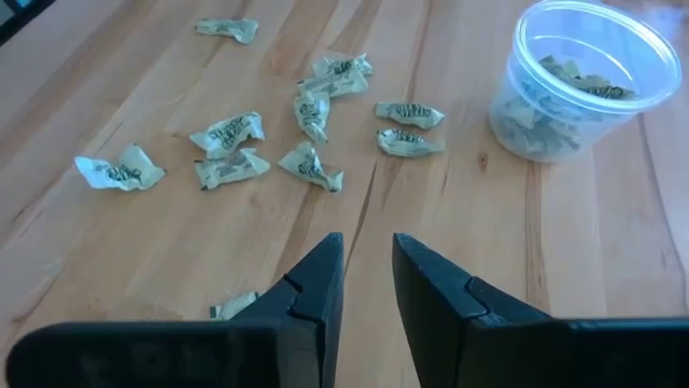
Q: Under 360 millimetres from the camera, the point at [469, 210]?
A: yes
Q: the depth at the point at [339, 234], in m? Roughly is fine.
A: 0.11
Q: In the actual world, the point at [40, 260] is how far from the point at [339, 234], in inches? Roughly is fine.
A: 9
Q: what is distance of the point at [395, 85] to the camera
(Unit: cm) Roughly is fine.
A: 32
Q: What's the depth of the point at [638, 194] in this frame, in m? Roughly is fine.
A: 0.28
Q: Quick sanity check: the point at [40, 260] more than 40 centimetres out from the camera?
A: no
